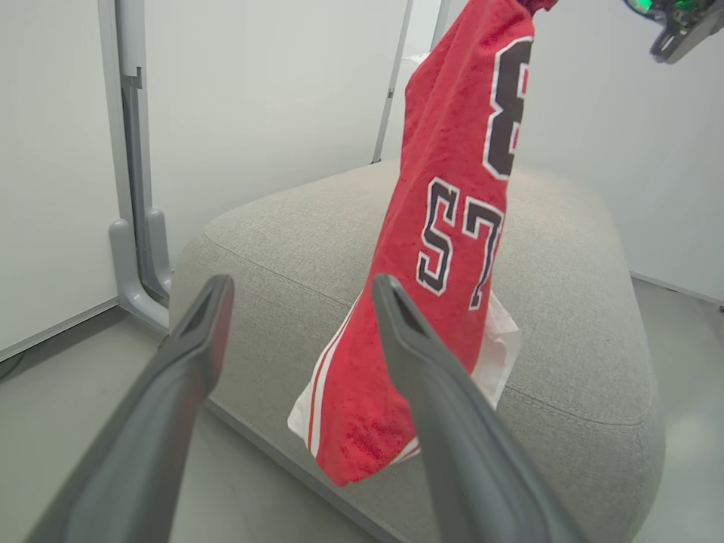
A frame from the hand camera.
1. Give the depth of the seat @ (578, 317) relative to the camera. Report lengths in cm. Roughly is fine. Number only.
39
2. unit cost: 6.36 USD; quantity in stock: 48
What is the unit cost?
6.36 USD
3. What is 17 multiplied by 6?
102
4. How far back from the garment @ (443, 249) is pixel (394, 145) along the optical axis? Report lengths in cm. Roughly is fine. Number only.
127
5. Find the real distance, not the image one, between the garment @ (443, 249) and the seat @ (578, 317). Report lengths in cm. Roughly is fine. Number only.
24
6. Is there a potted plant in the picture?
No, there isn't.
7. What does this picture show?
A red cloth with white-and-black numbers hangs in front of a rounded grey upholstered seat, with two grey gripper fingers in the foreground and white panels behind.
